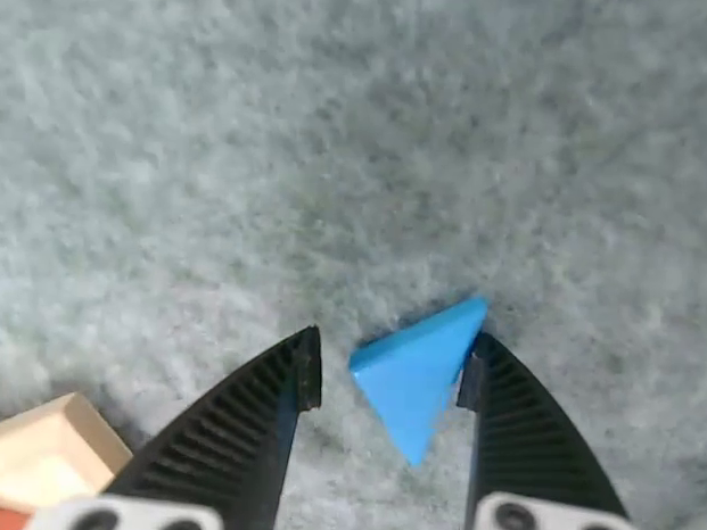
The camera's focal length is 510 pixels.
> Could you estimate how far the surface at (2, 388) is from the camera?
0.137 meters
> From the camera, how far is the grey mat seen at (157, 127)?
0.109 meters
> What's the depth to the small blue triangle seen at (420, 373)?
0.119 meters
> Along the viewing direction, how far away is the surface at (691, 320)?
0.118 meters
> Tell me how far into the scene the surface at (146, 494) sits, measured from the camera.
0.078 meters
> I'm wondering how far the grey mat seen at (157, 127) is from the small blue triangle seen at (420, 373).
0.079 meters
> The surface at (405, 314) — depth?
0.122 meters
